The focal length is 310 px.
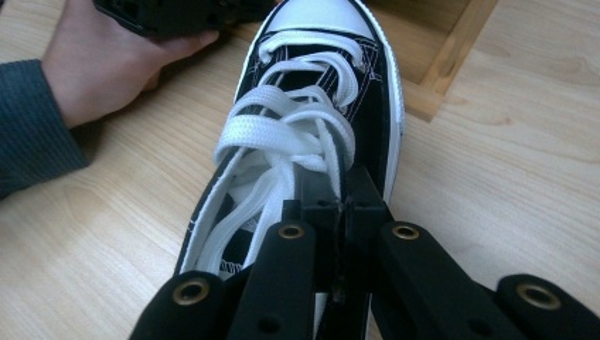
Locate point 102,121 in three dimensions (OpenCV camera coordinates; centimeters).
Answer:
(-17.3, -4.2, 26.8)

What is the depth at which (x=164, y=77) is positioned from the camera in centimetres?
27.8

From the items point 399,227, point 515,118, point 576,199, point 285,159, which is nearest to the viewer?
point 399,227

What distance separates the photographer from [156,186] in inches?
9.38

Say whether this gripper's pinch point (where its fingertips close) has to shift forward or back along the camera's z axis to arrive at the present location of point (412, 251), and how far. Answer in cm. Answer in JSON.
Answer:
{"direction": "back", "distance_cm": 4.6}

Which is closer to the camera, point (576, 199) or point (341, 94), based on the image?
point (341, 94)

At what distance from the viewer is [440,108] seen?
0.770 feet

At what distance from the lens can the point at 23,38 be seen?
0.320m

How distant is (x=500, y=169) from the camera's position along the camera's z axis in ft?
0.697

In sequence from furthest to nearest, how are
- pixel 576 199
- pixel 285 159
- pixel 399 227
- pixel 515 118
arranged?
pixel 515 118 > pixel 576 199 > pixel 285 159 > pixel 399 227

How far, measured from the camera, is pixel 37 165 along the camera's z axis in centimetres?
21.9

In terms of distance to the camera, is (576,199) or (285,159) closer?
(285,159)

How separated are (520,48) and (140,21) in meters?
0.283

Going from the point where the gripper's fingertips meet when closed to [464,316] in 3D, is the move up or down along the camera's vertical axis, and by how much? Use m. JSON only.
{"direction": "down", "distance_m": 0.017}

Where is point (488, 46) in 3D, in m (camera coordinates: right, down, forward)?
(0.155, -0.101, 0.250)

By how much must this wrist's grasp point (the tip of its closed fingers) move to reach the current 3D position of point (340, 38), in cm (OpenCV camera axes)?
(0.9, -6.5, 2.5)

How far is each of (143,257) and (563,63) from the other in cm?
34.9

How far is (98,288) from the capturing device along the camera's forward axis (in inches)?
8.41

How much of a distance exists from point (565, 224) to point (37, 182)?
379mm

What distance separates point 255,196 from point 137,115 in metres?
0.198

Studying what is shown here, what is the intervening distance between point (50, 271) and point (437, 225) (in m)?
0.276

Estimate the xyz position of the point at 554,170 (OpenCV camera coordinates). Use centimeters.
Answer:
(17.3, 0.1, 20.8)

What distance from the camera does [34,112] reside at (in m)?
0.200

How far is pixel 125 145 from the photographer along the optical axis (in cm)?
25.6

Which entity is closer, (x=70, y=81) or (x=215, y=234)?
(x=215, y=234)

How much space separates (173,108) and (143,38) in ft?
0.207

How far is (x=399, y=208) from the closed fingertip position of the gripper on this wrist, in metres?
0.116
